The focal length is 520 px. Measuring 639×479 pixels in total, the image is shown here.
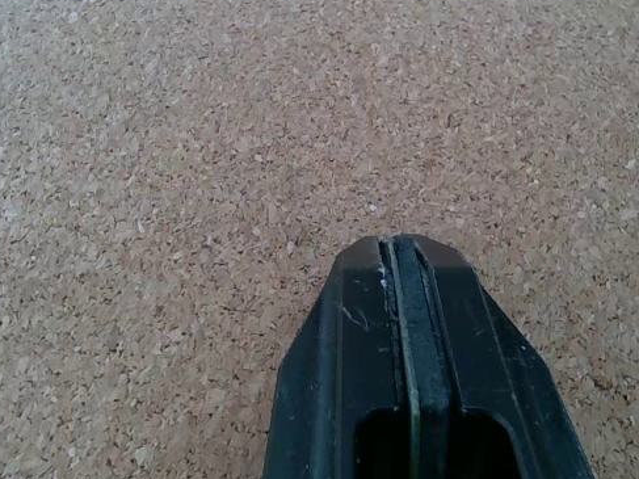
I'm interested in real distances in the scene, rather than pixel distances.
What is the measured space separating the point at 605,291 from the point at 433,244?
40mm

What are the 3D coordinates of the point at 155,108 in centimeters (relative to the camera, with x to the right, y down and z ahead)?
(-4.2, -3.4, 13.3)

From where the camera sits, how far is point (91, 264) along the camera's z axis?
114mm

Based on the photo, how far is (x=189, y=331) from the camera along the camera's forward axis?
0.105 m

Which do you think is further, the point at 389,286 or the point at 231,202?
the point at 231,202

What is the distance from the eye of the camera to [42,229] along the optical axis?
11.9 cm

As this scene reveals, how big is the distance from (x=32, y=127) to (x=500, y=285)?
0.394ft

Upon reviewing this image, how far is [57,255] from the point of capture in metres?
0.116

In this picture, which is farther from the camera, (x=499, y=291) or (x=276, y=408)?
(x=499, y=291)

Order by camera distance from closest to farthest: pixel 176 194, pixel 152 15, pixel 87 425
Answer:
pixel 87 425, pixel 176 194, pixel 152 15

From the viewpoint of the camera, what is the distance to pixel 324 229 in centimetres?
11.3

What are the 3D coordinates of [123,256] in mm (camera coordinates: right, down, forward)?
(-42, 4, 114)

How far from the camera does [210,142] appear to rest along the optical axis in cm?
12.7

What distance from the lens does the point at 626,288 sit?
0.101m

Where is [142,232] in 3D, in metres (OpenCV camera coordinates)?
(-0.039, -0.002, 0.116)

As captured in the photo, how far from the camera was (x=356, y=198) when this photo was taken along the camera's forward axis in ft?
0.380

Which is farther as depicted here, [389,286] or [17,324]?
[17,324]

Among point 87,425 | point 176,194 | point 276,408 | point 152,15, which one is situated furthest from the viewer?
point 152,15

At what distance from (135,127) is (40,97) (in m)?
0.031

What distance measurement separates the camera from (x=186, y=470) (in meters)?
0.093

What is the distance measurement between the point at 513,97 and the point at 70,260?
111 mm
